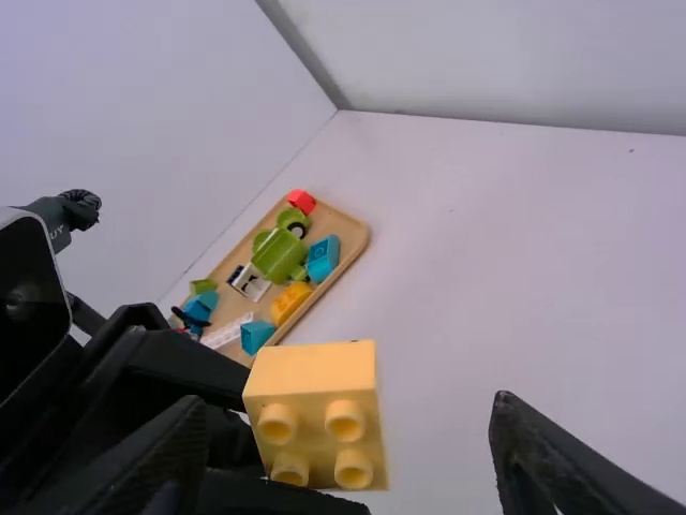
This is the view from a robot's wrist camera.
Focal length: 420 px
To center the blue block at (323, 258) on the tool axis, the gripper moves 0.027 m left and 0.139 m down.
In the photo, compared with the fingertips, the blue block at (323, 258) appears higher.
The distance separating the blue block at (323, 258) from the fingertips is 0.405 m.
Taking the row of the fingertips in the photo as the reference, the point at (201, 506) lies below it.
